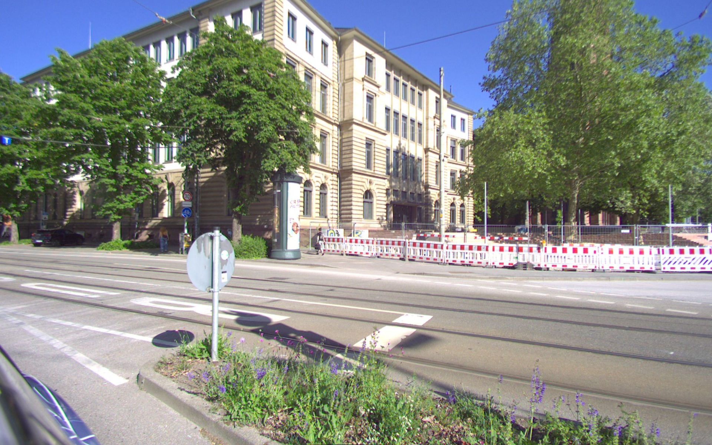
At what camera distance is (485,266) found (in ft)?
60.4

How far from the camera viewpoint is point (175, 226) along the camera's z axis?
3195 centimetres

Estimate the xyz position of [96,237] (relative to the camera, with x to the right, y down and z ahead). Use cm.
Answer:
(-2555, 155, 3724)

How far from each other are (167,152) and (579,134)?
33684 millimetres

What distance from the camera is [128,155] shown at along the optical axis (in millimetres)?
31838

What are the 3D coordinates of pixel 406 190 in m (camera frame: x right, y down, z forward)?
(6.45, -3.50, 42.61)

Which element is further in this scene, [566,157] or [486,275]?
[566,157]

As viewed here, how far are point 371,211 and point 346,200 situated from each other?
151 inches

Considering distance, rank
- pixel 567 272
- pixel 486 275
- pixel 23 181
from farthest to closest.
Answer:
pixel 23 181 → pixel 567 272 → pixel 486 275

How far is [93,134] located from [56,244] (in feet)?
44.3

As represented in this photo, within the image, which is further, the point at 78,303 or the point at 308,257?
the point at 308,257

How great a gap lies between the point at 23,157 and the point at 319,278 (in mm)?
34849

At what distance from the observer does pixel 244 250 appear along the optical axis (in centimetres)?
1976

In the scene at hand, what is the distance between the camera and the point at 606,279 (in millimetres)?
12775

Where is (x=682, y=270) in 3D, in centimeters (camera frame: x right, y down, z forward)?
(1472, 215, 1641)

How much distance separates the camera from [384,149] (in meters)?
38.1

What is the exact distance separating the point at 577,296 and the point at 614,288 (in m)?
2.65

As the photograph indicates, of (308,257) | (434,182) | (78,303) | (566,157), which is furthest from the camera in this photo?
(434,182)

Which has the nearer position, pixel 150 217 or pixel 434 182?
pixel 150 217

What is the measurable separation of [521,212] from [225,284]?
69.6m

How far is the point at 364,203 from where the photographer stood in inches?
1414

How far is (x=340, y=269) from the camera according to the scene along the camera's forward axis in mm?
15864

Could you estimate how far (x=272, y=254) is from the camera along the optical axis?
19464 mm
